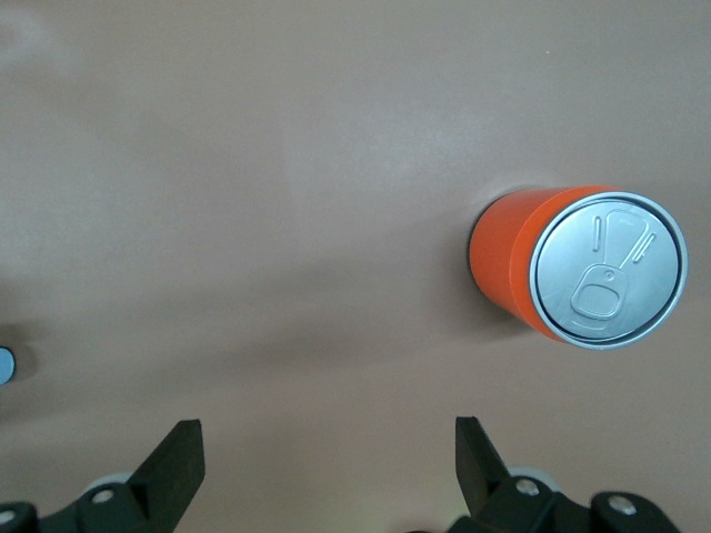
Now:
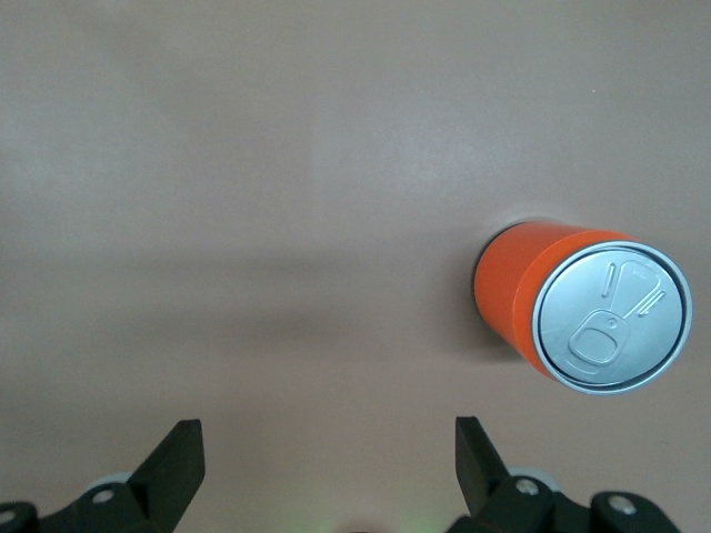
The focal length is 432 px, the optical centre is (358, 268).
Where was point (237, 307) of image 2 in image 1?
[243, 334]
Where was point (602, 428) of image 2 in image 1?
[627, 380]
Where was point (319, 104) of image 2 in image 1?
[283, 121]
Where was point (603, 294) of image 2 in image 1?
[595, 249]
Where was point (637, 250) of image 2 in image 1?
[619, 199]
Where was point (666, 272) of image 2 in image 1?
[651, 215]
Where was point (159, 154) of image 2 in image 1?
[138, 202]
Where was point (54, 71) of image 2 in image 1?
[22, 142]
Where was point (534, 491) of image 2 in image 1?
on the gripper
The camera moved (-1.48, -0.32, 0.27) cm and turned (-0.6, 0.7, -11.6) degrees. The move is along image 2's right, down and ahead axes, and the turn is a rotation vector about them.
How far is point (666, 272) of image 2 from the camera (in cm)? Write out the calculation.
Match in image 1: (651, 215)
Lens distortion: small
Without the rotation = (651, 215) rotated by (0.6, -0.7, 11.6) degrees = (649, 270)
Parallax in x = 649 − 666 = -17 px
Pixels from centre = 649 − 358 = 291 px
Depth = (focal length × move right − pixels from centre × move ahead) / parallax = (432 × (-1.48) − 291 × 0.27) / (-17) = (-639.36 − 78.57) / (-17) = -717.93 / (-17) = 42.2 cm
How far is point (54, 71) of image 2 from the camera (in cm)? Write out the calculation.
Match in image 1: (22, 142)
Lens distortion: small
Without the rotation = (22, 142) rotated by (0.6, -0.7, 11.6) degrees = (45, 69)
Parallax in x = 45 − 54 = -9 px, too small to triangulate
Depth by eye ≈ 59.8 cm
